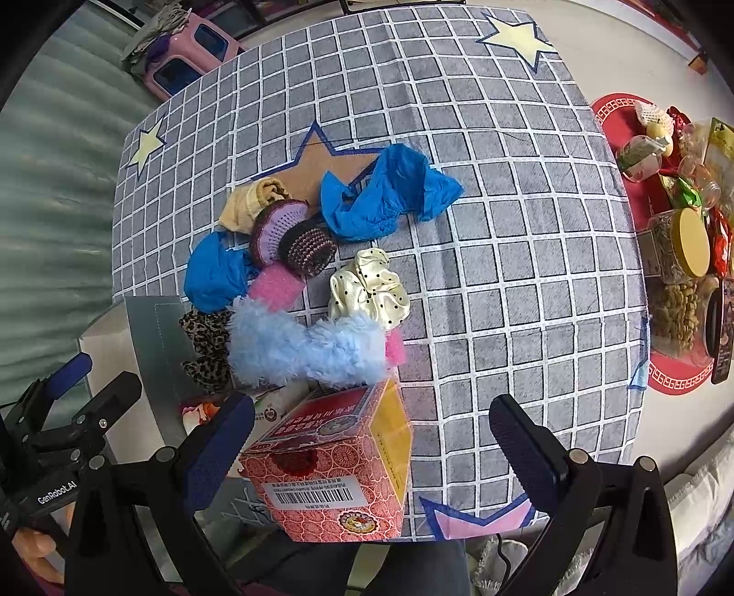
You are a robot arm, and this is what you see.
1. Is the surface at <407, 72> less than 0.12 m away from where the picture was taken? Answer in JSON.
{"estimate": false}
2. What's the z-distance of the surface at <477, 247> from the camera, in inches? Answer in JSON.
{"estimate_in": 9.7}
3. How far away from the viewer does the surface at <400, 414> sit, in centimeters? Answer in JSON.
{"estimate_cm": 23.2}
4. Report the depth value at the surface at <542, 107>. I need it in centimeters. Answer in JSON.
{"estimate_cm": 21.6}
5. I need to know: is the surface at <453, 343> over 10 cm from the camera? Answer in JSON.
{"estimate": true}
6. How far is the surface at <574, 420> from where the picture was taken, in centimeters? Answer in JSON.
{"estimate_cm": 23.4}
